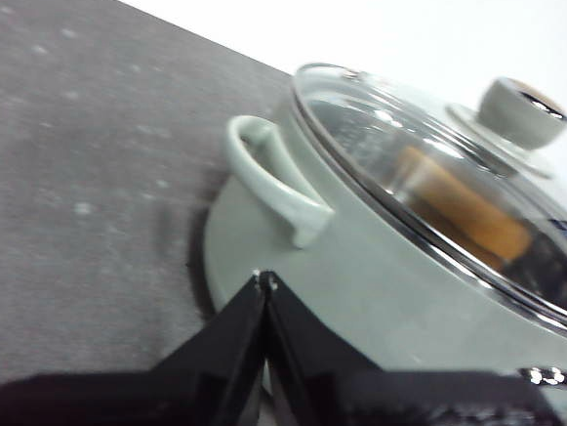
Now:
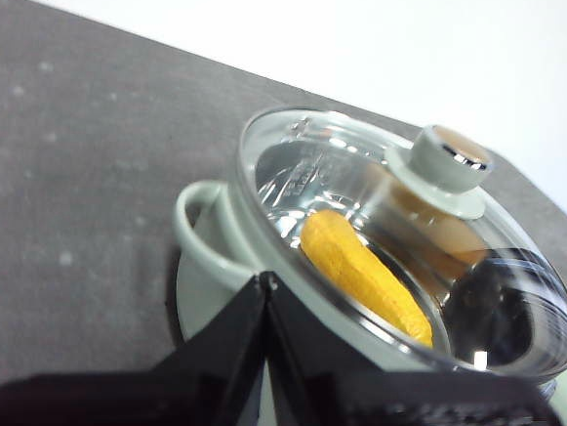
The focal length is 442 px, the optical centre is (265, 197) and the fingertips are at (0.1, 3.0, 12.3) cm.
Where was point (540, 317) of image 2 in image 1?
out of view
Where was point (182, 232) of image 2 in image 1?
[238, 154]
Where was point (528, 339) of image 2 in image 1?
out of view
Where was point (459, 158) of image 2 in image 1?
[538, 104]
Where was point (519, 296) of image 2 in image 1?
out of view
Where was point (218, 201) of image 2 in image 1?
[268, 139]
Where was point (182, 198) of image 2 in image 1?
[232, 126]
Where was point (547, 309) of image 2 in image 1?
out of view
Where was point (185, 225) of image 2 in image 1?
[241, 148]
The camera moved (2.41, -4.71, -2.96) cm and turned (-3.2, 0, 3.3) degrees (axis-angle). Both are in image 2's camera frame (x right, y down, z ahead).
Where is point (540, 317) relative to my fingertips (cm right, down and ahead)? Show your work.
Match in image 1: out of view, so can't triangulate
Depth by eye ≈ 28.8 cm
Right of the camera = (x − centre x) × depth / focal length = (540 − 265) × 28.8 / 442 = 17.9 cm
Down from the camera = (y − centre y) × depth / focal length = (317 − 197) × 28.8 / 442 = 7.8 cm
Offset = (right, down, depth) − fingertips = (17.9, 7.8, 28.8) − (0.1, 3.0, 12.3) = (17.8, 4.8, 16.5) cm
Between the fingers? no
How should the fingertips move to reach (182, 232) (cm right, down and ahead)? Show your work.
Match in image 1: (238, 154)
Lens distortion: small
With the camera's turn undone = (238, 154) rotated by (3.2, 0, -3.3) degrees = (235, 131)
Disparity in y = 131 − 232 = -101 px
Pixels from centre = 131 − 197 = -66 px
Depth = (focal length × move down − pixels from centre × move ahead) / disparity = (442 × (-4.71) − (-66) × (-2.96)) / (-101) = (-2081.82 − 195.36) / (-101) = -2277.18 / (-101) = 22.5 cm
Right of the camera = (x − centre x) × depth / focal length = (182 − 265) × 22.5 / 442 = -4.2 cm
Down from the camera = (y − centre y) × depth / focal length = (232 − 197) × 22.5 / 442 = 1.8 cm
Offset = (right, down, depth) − fingertips = (-4.2, 1.8, 22.5) − (0.1, 3.0, 12.3) = (-4.3, -1.2, 10.2) cm
Between the fingers? no
